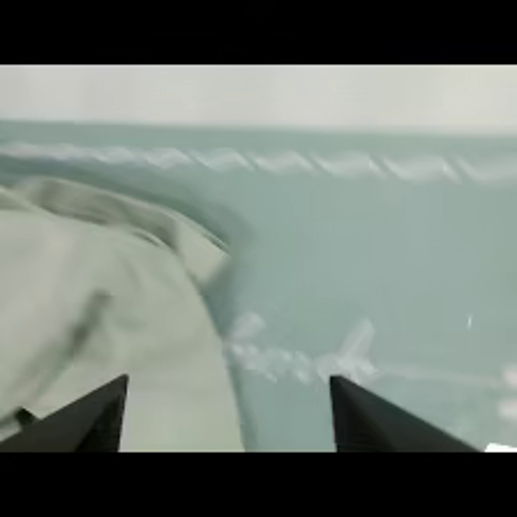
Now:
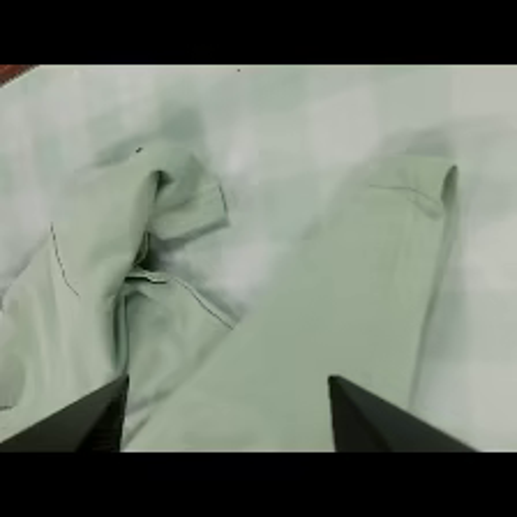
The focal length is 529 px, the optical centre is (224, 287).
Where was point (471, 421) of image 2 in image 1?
out of view
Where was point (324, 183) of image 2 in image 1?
out of view
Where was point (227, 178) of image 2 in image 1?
out of view
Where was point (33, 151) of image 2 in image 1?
out of view
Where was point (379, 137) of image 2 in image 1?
out of view
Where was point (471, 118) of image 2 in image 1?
out of view
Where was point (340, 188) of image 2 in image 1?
out of view
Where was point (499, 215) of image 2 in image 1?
out of view
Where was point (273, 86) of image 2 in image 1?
out of view
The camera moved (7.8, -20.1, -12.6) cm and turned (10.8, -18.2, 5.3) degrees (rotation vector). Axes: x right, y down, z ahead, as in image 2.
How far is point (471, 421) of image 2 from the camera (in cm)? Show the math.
Match in image 1: out of view, so can't triangulate
Depth by eye: about 29.9 cm
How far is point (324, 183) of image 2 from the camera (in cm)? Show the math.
Match in image 1: out of view, so can't triangulate
Depth by eye: about 31.8 cm
